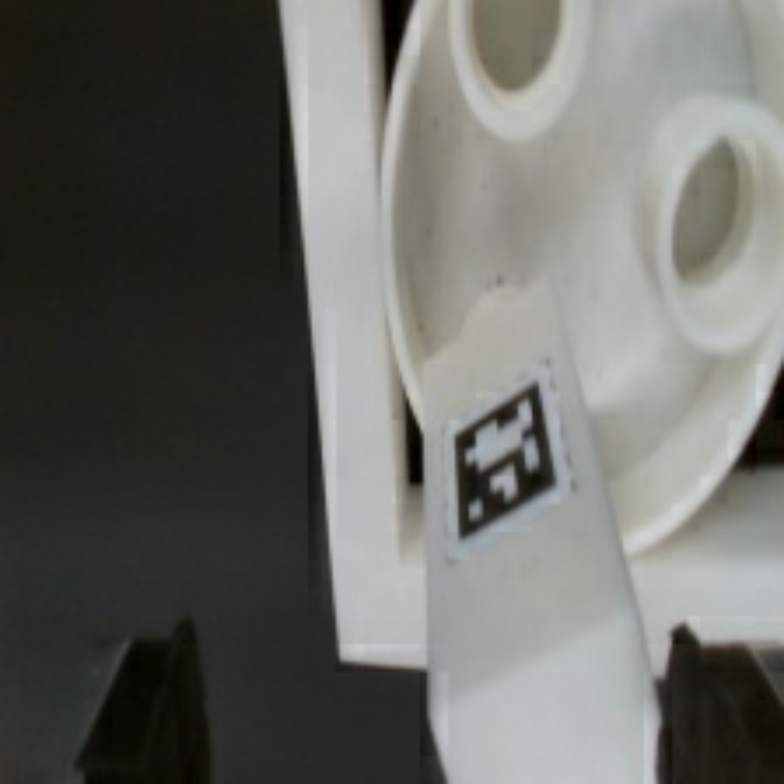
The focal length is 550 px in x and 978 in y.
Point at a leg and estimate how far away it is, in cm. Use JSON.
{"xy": [519, 526], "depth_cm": 10.3}
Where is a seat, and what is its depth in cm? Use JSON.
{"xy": [596, 211], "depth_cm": 15.1}
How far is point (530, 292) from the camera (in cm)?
13.6
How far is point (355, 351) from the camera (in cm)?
14.6
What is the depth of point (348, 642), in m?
0.17
